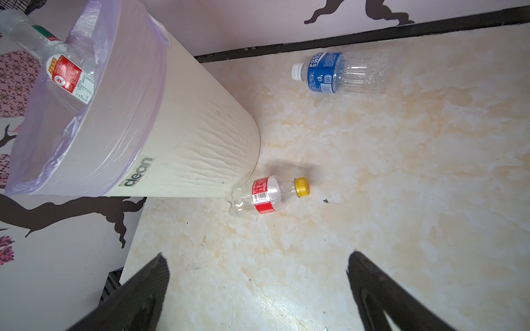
the small bottle located at [264, 195] max extent (centimetres) ... 15.2
the small bottle located at [264, 195] z distance from camera (centimetres) ... 32.1
